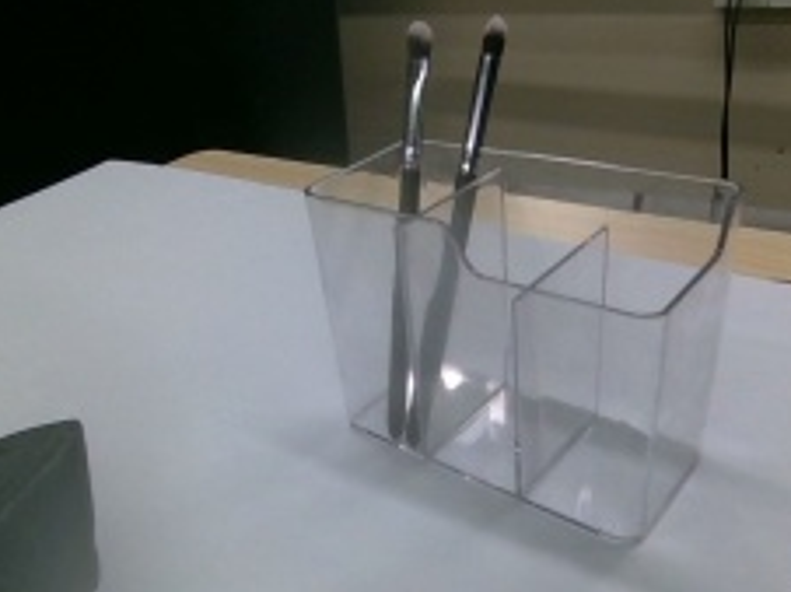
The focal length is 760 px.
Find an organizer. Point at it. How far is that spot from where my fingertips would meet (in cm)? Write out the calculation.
Where the fingertips would meet: at (440, 441), depth ≈ 11.2 cm
Organizer: at (526, 303), depth ≈ 21.5 cm
Ahead = object depth - fingertip depth = 21.5 - 11.2 = 10.3 cm
Right of the fingertips ≈ 3.3 cm
Down from the fingertips ≈ -3.3 cm
Distance = √(ahead² + right² + down²) = √(10.3² + 3.3² + (-3.3)²) = 11.3 cm
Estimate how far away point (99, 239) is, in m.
0.514
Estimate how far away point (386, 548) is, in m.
0.256
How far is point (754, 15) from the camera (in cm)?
121.8
